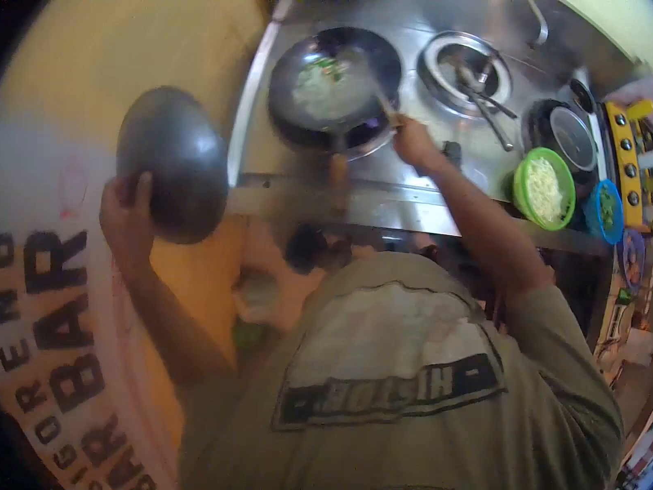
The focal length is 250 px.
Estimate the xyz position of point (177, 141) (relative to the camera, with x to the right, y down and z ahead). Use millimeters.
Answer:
(-187, -125, 255)

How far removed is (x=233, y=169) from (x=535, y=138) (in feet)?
3.121

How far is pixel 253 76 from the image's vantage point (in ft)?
2.169

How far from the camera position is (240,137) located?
2.222ft

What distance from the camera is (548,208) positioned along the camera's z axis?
1.653 ft

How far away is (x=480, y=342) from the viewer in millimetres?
187

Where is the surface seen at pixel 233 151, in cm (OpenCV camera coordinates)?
(-28.2, -27.4, 68.3)

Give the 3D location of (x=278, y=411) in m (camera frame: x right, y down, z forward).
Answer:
(-0.047, 0.148, 0.188)

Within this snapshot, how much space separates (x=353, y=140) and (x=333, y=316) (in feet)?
1.692

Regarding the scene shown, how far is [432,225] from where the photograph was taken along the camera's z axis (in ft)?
2.645

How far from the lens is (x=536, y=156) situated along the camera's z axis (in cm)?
51.0

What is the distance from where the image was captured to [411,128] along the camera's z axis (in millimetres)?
386

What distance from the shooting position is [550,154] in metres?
0.498

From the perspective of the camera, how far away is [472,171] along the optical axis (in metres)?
0.639
